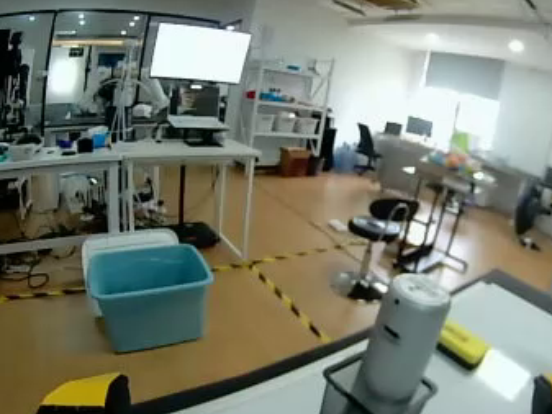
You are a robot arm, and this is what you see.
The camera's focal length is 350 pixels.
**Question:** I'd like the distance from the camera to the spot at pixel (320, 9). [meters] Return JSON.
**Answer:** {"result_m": 4.69}

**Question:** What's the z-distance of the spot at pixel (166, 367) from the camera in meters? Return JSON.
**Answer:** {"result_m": 1.31}

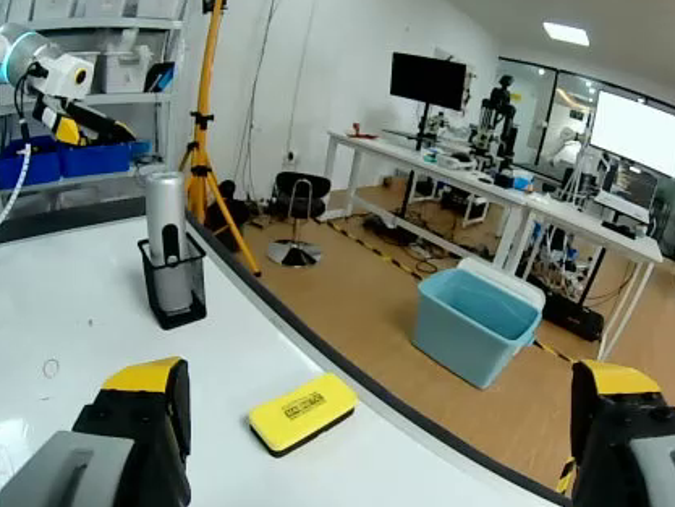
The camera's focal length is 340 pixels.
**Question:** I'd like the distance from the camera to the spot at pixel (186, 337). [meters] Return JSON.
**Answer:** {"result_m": 0.41}

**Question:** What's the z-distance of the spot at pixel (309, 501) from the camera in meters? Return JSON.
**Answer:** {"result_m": 0.24}

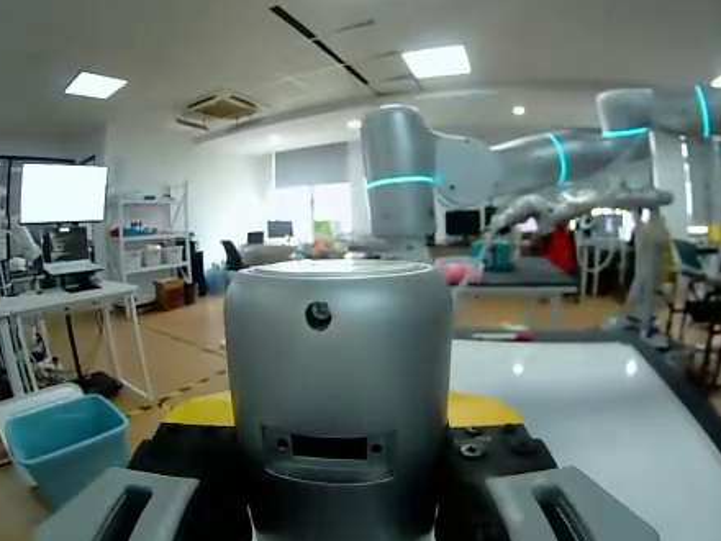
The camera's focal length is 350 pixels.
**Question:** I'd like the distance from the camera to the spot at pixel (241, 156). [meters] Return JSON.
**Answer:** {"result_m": 5.59}

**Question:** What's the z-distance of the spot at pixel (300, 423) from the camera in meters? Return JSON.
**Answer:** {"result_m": 0.07}

